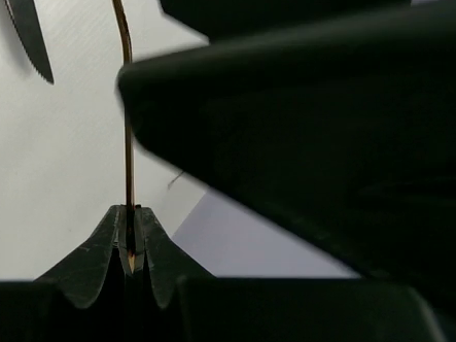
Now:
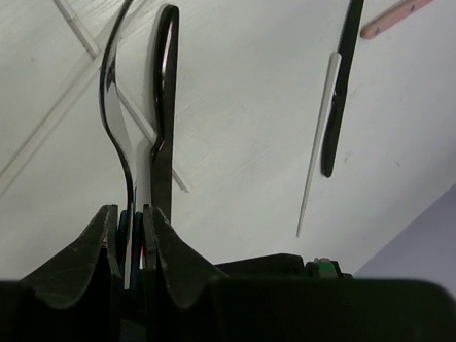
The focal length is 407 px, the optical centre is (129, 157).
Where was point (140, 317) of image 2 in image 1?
moved
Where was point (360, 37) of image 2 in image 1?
out of view
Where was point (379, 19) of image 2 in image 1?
out of view
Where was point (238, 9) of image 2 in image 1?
out of view
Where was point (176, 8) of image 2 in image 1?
out of view
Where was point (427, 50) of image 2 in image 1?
out of view
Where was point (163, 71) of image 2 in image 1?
out of view
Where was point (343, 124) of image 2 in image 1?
out of view
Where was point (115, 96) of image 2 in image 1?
out of view
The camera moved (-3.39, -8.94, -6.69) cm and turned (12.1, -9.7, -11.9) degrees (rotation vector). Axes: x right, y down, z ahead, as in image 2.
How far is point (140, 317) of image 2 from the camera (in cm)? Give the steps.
Match in image 1: it moved, so can't triangulate
Depth by eye ≈ 14.0 cm
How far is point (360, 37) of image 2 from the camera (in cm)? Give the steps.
Match in image 1: out of view, so can't triangulate
Depth by eye ≈ 37.8 cm
